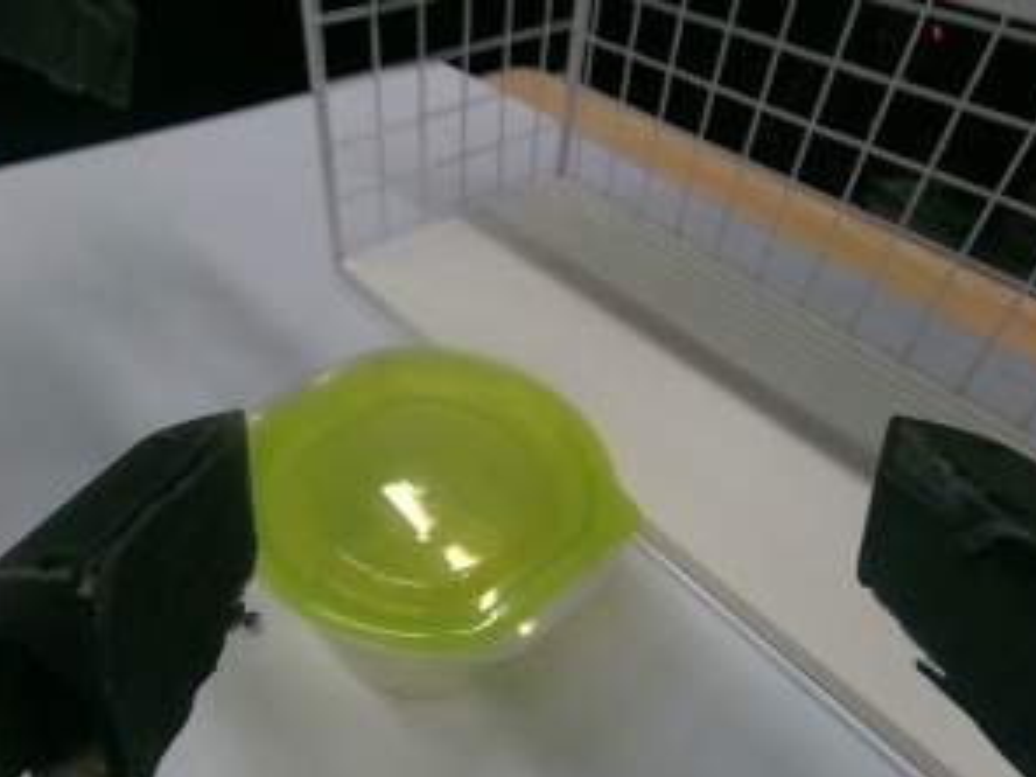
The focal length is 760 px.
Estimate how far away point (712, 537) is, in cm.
25.9
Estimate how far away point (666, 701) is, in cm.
23.2
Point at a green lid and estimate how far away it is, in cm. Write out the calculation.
Position in the image: (442, 502)
Opposite edges: (263, 580), (582, 420)
Size in the image = √((582 − 263)² + (580 − 420)²) = 357 px
Real size ≈ 10.0 cm
Distance from the camera = focal length × real size / size in the image = 760 × 10.0 / 357 = 21.3 cm
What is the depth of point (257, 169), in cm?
46.1
